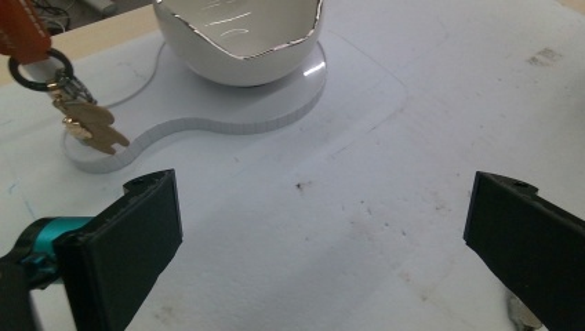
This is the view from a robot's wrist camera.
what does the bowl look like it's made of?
glazed ceramic
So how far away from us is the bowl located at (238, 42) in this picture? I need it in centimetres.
28.4
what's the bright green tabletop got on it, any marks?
the tabletop is white, with some dark specks and smudges
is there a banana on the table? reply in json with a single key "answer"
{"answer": "no"}
